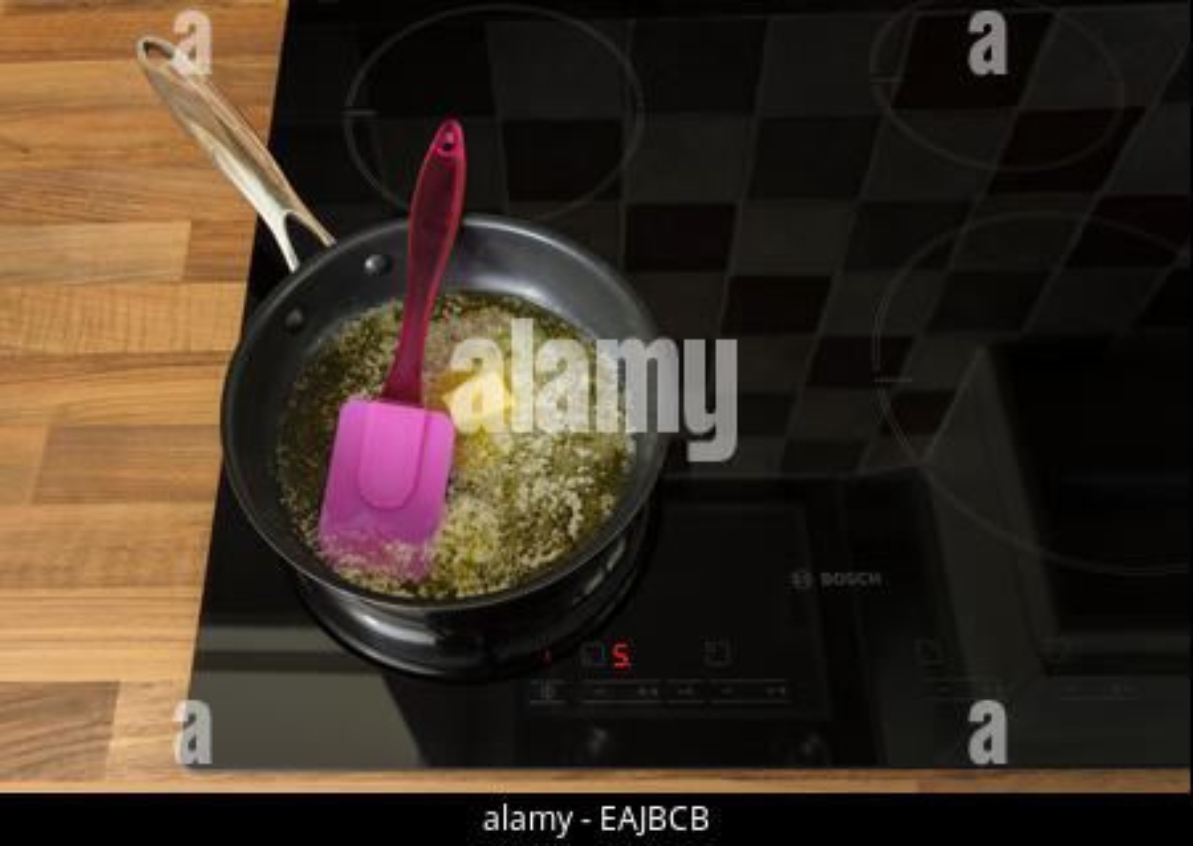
the pink silicone spatula z-depth (cm): 73
range the spatula handle seen at column 428, row 255 to the pink silicone spatula seen at column 398, row 423 (cm): 8
nearer of point column 41, row 224 and point column 308, row 674: point column 308, row 674
the frying pan seen at column 343, row 303 depth value (cm): 77
